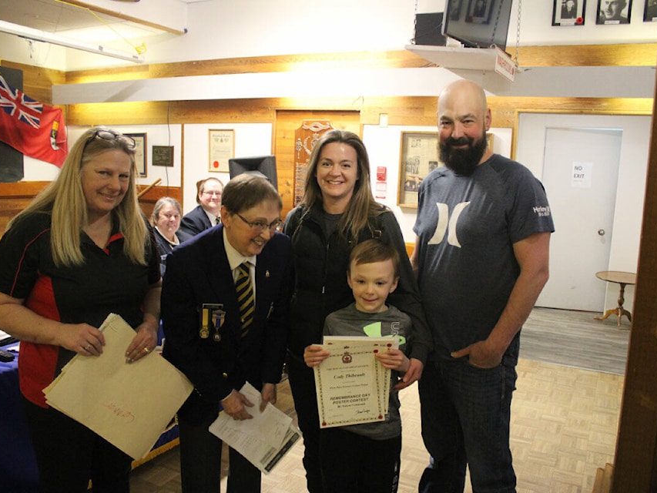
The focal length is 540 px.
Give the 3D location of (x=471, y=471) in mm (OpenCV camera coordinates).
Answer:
(528, 829, 1984)

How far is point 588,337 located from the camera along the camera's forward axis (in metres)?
6.08

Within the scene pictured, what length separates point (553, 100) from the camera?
541 cm

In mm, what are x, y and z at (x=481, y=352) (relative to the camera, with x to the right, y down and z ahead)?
(538, 372, 1892)

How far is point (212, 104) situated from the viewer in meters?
7.27

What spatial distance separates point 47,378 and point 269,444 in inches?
29.7

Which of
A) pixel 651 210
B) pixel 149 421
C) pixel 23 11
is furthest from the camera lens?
pixel 23 11

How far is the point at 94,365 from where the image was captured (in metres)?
1.72

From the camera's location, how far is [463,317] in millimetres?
1951

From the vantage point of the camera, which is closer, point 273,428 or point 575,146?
point 273,428

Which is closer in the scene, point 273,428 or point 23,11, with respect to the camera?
point 273,428

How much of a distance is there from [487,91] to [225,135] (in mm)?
3537

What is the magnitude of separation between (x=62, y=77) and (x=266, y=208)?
8496mm

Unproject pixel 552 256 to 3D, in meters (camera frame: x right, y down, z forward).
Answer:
(2.93, 0.13, 7.03)

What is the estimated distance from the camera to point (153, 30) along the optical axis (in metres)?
7.54

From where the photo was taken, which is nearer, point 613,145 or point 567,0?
point 567,0

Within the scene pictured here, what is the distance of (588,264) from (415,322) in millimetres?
5787

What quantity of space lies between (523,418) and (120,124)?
22.9 ft

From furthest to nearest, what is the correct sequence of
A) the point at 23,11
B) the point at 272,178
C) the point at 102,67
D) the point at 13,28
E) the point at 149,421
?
the point at 102,67 → the point at 23,11 → the point at 13,28 → the point at 272,178 → the point at 149,421

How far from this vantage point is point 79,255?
5.54 ft

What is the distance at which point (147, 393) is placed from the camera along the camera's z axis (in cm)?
182

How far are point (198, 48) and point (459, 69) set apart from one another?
12.8 feet

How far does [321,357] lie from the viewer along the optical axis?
181cm
